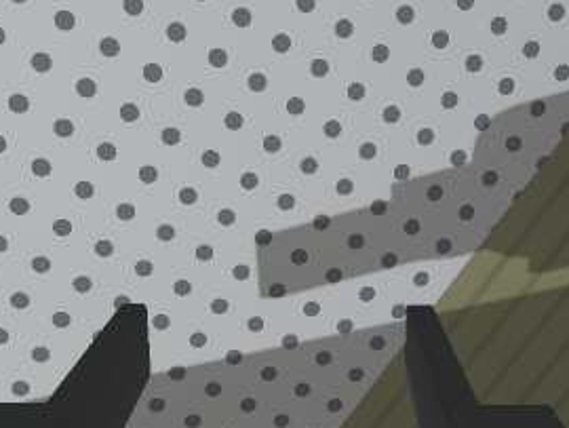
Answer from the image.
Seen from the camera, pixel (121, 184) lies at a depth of 17.0 cm.
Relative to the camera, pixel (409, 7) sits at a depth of 16.2 cm.
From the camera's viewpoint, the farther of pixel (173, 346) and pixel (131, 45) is pixel (173, 346).
